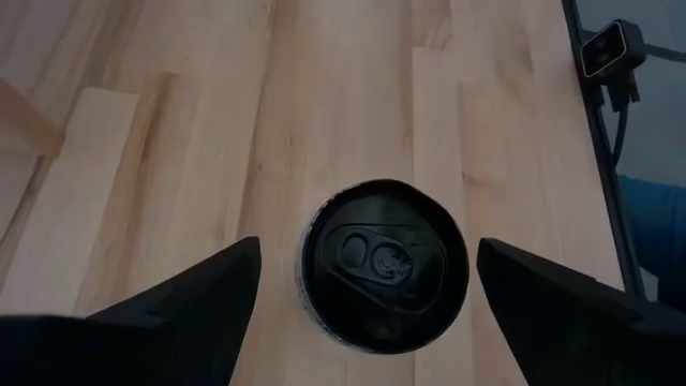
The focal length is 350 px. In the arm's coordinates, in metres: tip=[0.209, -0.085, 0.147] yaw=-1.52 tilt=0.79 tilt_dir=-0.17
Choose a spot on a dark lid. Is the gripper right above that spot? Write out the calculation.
Dark lid: pixel (384, 273)
Spot straight below the gripper: (375, 258)
Error right in the image ~ 0.003 m
Error up in the image ~ -0.005 m
Image right, in the arm's axes = (cos(yaw), sin(yaw)) = (cos(-1.52), sin(-1.52)) = (0.051, -0.999)
Image up, in the arm's axes = (-sin(yaw), cos(yaw)) = (0.999, 0.051)
Move = error right * image right + error up * image up = 0.003 * (0.051, -0.999) + (-0.005) * (0.999, 0.051) = (-0.005, -0.003) m
New position = tip + move = (0.209, -0.085) + (-0.005, -0.003) = (0.204, -0.088) m
Distance to move = sqrt((-0.005)**2 + (-0.003)**2) = 0.006 m
Lined up (within 0.02 m)? 0.006 < 0.02, so yes
